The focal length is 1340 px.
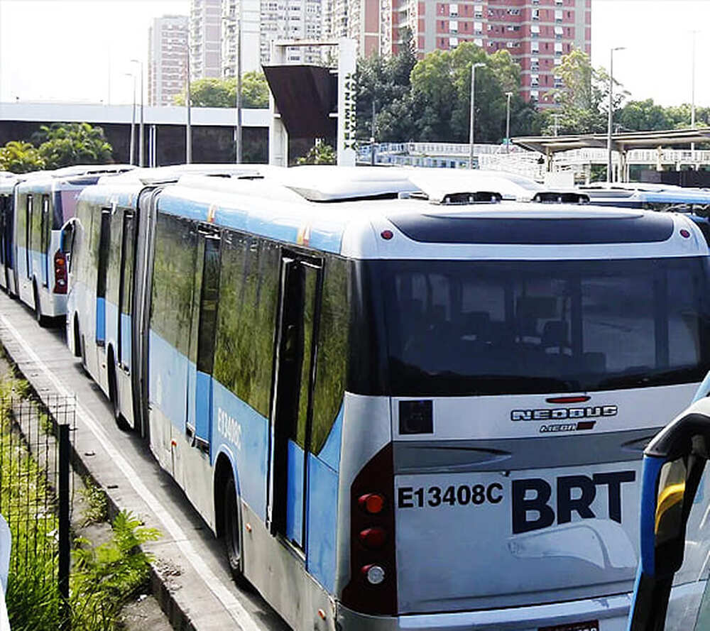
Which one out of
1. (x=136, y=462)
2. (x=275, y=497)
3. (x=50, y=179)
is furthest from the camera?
(x=50, y=179)

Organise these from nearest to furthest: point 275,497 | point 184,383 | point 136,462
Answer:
point 275,497, point 184,383, point 136,462

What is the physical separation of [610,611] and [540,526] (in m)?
0.59

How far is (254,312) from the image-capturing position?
26.4ft

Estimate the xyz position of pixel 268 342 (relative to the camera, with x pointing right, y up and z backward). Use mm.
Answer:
(-496, -154, -7660)

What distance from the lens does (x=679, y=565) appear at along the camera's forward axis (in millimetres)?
3270

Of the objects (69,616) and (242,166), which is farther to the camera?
(242,166)

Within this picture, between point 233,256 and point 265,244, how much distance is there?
2.97 ft

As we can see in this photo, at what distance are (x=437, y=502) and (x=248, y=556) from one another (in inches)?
96.0

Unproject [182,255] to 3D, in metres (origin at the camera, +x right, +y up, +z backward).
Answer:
(-1.36, 0.47, -10.61)

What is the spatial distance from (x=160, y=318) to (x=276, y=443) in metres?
4.34

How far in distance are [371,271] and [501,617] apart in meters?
1.74

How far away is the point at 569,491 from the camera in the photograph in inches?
254

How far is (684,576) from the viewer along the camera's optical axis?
3.29 meters

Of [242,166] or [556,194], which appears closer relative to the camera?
[556,194]

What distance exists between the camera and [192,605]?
855cm

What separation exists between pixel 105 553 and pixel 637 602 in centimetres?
577

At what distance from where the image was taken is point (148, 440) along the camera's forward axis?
12.4 meters

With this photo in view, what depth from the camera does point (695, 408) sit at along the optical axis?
311 cm

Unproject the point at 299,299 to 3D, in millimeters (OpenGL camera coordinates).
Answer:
(-299, 87, -7199)

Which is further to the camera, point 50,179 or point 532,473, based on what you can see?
point 50,179

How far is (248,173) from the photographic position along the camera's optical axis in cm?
1325

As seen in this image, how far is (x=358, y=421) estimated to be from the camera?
6.19 metres
